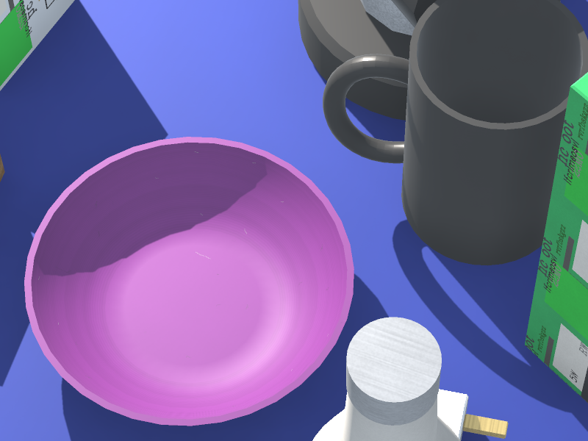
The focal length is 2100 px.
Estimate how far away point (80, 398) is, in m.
0.911
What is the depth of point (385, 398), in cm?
65.3
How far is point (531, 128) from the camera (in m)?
0.847
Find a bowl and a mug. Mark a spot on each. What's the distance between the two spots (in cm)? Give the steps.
Bowl: at (189, 281), depth ≈ 93.4 cm
Mug: at (459, 157), depth ≈ 87.0 cm
Difference across the image ≈ 12.7 cm
Depth difference = 93.4 − 87.0 = 6.4 cm
Straight-line distance = √(difference across the image² + depth difference²) = √(12.7² + 6.4²) = 14.2 cm
